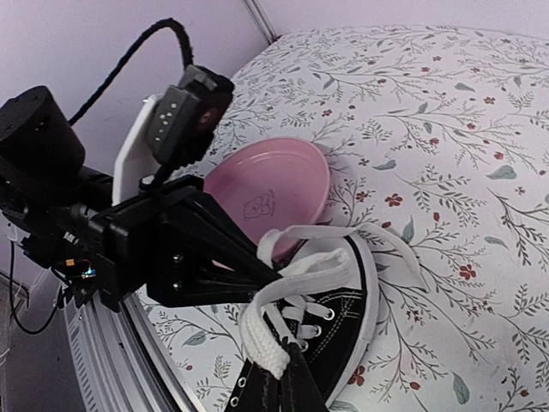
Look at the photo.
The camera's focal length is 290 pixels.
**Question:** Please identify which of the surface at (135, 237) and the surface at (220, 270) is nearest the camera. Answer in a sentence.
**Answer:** The surface at (135, 237) sits closer.

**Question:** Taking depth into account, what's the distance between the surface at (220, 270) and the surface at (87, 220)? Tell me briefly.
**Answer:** Approximately 3.9 inches.

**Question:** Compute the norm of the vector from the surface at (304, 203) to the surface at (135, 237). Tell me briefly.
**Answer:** About 8.4 inches.

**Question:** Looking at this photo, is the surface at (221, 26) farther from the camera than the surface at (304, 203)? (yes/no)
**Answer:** Yes

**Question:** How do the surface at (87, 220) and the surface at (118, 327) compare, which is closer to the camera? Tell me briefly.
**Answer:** Closer: the surface at (87, 220)

